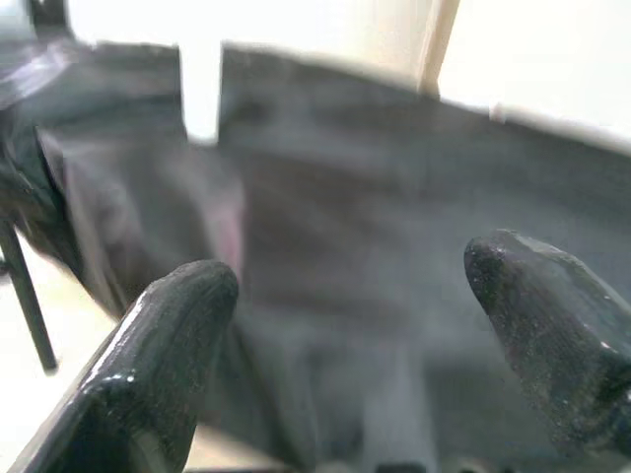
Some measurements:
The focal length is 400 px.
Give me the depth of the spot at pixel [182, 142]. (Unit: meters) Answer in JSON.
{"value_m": 0.288}
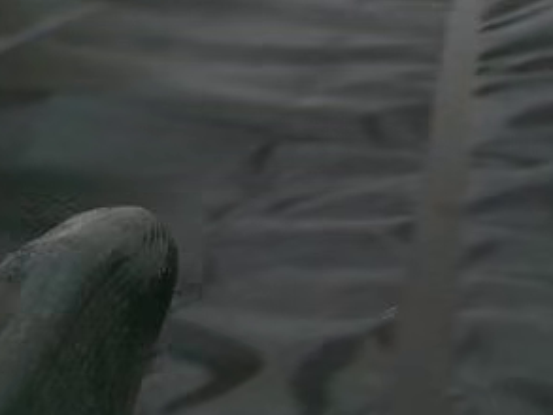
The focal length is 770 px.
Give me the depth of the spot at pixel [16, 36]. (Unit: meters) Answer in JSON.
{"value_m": 0.458}
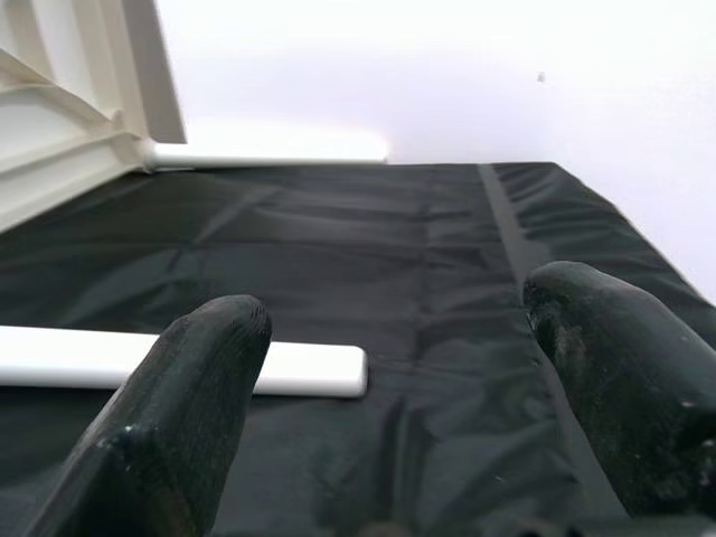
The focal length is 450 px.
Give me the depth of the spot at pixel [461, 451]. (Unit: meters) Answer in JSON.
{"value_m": 0.179}
